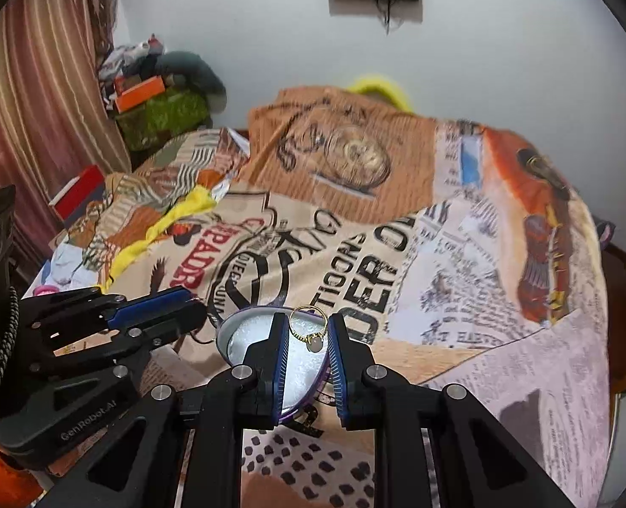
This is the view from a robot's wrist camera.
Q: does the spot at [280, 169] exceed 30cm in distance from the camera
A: yes
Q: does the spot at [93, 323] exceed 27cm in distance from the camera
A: no
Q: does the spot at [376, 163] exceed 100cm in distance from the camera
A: no
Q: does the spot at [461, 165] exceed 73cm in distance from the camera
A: no
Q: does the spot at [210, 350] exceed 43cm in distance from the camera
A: no
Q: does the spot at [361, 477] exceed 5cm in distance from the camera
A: yes
